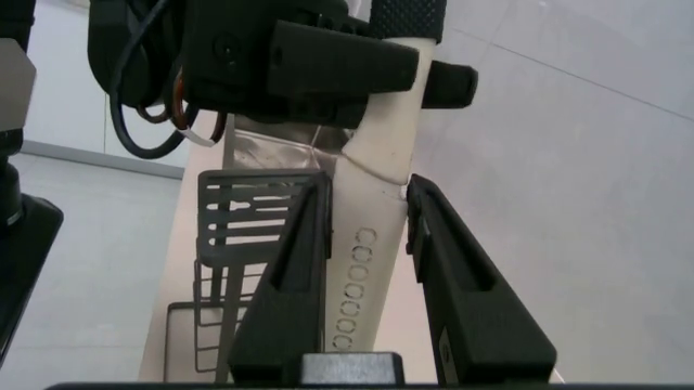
* **depth of the point at x=133, y=242:** 119.3 cm
* **which nearer the point at x=65, y=160 or the point at x=521, y=231:** The point at x=521, y=231
* **depth margin the point at x=69, y=59 over the point at x=552, y=238:** 48.2 cm
* **the point at x=133, y=242 → the point at x=583, y=145 length:** 127.9 cm
